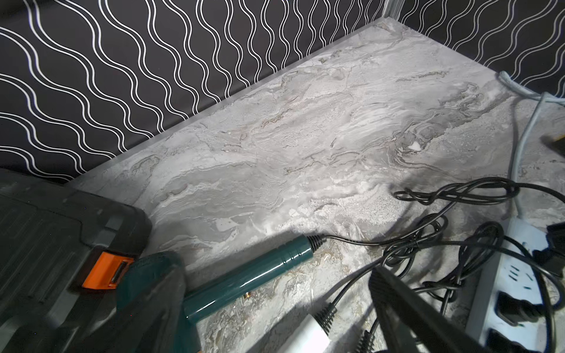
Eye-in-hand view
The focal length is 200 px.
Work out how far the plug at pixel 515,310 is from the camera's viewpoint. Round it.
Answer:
21cm
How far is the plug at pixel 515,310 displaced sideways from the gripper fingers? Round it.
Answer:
right 25cm
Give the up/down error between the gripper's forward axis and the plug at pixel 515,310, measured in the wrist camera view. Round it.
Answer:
down 13cm
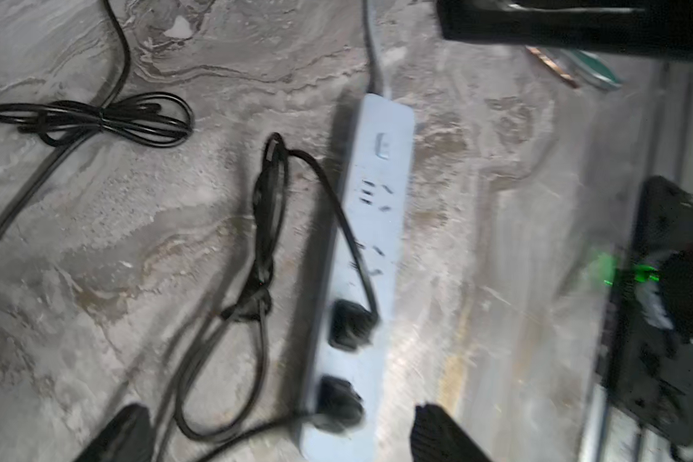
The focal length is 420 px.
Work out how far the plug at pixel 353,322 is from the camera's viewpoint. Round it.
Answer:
24cm
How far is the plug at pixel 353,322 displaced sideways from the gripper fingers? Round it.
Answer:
right 4cm
